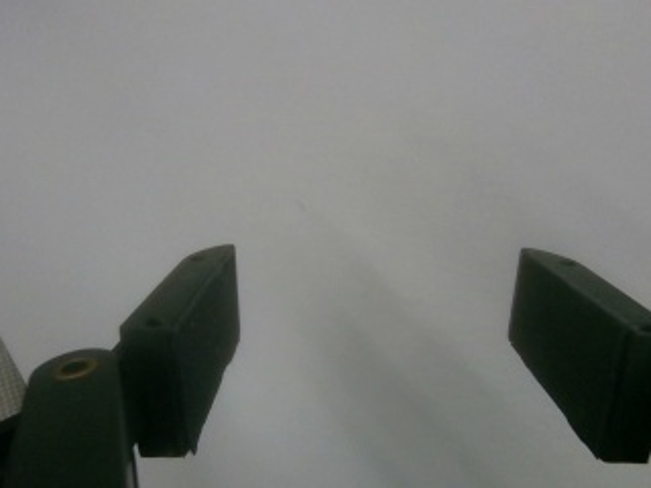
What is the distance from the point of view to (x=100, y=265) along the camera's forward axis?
18.9 cm

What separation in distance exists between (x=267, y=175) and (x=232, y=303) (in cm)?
11.6

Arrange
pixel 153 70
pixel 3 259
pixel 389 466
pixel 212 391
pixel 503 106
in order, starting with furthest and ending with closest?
1. pixel 153 70
2. pixel 503 106
3. pixel 3 259
4. pixel 389 466
5. pixel 212 391

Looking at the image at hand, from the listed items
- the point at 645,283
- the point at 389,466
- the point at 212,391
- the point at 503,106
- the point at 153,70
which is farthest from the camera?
the point at 153,70

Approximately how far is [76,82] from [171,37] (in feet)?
0.183

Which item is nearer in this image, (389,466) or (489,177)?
(389,466)

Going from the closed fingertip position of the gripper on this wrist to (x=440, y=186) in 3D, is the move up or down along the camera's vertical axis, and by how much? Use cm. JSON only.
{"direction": "up", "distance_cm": 3.2}

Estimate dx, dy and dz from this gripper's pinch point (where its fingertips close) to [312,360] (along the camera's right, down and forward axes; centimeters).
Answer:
(-1.6, 3.7, 5.4)

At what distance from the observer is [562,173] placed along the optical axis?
195 mm

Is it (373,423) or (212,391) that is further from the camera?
(373,423)

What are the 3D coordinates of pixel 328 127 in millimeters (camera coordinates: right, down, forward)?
(2, -56, 213)

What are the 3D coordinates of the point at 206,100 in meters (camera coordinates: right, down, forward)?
(-0.060, -0.072, 0.223)

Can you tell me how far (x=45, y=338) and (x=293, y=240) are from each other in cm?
10.5

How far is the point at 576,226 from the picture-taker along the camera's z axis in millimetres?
183

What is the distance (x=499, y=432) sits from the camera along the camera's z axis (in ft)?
0.498

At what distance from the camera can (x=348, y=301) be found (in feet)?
0.574

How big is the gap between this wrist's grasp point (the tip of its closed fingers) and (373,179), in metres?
0.094

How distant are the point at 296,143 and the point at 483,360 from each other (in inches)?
4.93

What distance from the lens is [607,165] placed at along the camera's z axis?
19.6 cm

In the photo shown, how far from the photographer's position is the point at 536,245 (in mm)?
181

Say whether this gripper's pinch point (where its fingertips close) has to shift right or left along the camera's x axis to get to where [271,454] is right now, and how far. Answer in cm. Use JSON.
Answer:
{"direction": "left", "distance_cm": 3.0}

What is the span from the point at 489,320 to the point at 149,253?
0.142m

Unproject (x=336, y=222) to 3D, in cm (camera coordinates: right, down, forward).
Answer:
(0.5, -0.9, 19.0)

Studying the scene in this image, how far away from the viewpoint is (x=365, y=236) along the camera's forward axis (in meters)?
0.187

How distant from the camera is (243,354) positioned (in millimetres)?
169

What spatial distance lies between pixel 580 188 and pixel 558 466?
0.115 metres
